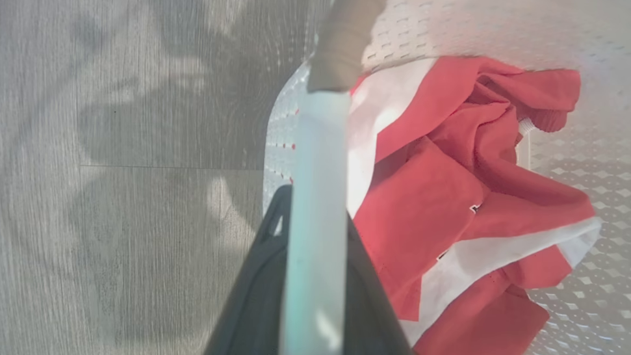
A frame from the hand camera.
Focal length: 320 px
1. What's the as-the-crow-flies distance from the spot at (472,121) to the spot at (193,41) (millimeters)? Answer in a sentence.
That's roughly 223 millimetres.
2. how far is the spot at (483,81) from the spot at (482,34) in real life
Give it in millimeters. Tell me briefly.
Estimated: 46 millimetres.
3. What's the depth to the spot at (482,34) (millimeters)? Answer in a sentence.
I'd say 170 millimetres.
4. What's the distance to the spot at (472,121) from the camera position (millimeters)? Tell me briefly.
Roughly 187 millimetres from the viewpoint.
